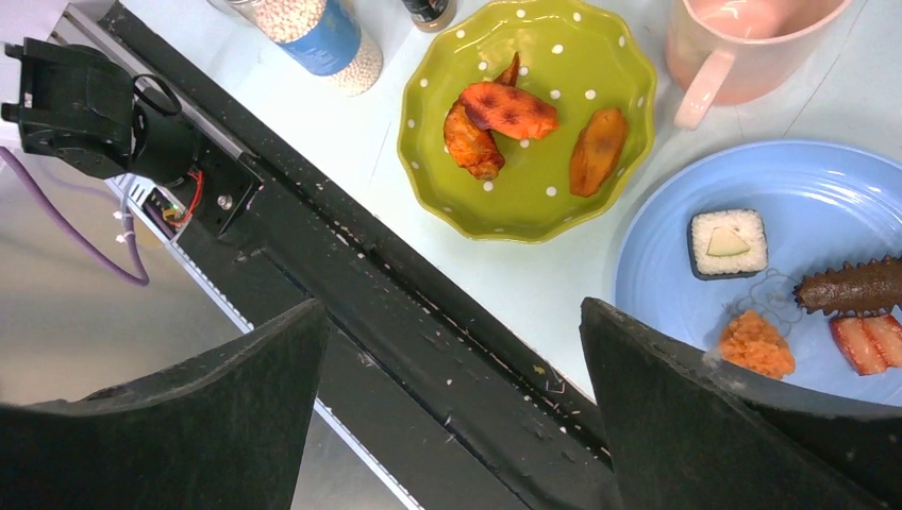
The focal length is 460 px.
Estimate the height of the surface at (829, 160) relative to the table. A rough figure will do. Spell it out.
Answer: Two centimetres
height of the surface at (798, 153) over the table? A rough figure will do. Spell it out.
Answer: Two centimetres
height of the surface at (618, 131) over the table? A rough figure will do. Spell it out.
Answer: Two centimetres
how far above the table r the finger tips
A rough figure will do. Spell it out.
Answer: Twenty centimetres
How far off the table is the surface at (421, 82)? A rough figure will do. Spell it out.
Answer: Two centimetres
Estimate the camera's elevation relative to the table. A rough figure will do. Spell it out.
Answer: Thirty-four centimetres
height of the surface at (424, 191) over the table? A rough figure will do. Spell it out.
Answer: Two centimetres
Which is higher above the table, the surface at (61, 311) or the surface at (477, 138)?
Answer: The surface at (477, 138)
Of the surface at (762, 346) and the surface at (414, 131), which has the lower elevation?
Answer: The surface at (414, 131)
